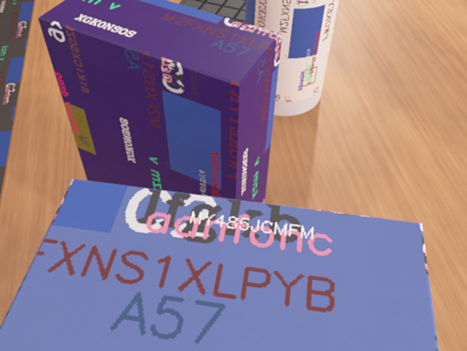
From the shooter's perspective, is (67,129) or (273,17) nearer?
(273,17)

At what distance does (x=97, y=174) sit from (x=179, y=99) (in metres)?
0.10

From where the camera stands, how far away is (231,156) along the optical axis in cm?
20.7

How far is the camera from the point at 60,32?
205 millimetres

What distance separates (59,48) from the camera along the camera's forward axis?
213 millimetres

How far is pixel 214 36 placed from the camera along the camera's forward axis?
19.8cm

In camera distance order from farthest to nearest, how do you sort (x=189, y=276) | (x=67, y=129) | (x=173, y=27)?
(x=67, y=129) > (x=173, y=27) > (x=189, y=276)

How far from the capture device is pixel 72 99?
0.23 meters

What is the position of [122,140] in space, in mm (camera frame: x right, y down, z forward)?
(-53, -17, 237)

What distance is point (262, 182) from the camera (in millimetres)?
260

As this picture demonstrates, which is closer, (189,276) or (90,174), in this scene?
(189,276)

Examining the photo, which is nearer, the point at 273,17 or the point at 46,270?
the point at 46,270

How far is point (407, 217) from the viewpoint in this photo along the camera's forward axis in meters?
0.34

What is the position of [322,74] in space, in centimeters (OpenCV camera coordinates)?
(7.1, -8.0, 39.6)

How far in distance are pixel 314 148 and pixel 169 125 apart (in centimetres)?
19.3

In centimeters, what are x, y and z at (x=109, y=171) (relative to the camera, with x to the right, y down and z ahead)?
(-6.6, -0.2, 26.3)

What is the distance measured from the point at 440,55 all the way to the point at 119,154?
0.35 meters

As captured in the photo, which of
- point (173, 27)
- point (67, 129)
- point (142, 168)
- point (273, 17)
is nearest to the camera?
point (173, 27)

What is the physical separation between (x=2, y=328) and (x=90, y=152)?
0.543 ft

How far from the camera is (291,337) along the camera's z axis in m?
0.10

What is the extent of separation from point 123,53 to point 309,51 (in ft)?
0.66

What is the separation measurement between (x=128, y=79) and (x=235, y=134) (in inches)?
2.01

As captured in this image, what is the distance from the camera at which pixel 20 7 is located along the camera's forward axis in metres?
1.90
